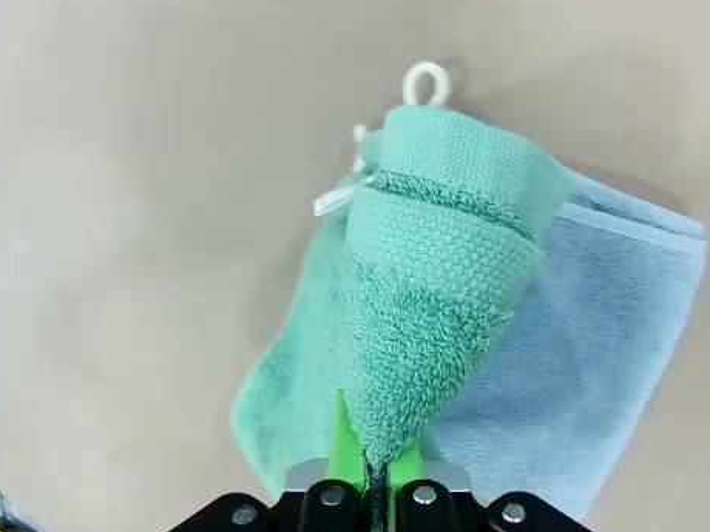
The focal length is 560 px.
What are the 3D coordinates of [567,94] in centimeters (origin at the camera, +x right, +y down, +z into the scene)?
(11.1, -9.0, 27.0)

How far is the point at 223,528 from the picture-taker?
0.09 m

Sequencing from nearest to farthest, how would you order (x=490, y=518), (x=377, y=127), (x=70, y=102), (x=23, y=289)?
(x=490, y=518) < (x=377, y=127) < (x=70, y=102) < (x=23, y=289)

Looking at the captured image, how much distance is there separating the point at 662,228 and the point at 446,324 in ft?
0.56

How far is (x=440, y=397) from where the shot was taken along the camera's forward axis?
0.12 meters

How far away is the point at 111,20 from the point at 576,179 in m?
0.34

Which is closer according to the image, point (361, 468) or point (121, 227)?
point (361, 468)

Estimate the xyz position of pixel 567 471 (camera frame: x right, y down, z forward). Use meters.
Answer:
(0.107, 0.105, 0.259)

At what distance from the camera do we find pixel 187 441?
369 millimetres

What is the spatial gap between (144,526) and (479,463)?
11.22 inches

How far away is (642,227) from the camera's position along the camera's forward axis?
23.9 centimetres

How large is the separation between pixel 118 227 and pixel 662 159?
0.35 metres

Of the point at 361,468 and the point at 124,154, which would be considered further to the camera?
the point at 124,154

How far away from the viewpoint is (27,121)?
0.41 metres

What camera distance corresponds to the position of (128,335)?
0.38 meters

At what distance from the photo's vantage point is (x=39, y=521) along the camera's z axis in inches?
17.75

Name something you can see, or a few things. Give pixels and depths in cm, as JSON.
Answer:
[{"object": "blue-grey towel", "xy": [610, 330], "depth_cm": 24.7}, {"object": "green towel", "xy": [428, 270], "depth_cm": 12.3}]

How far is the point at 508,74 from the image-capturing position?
0.28m
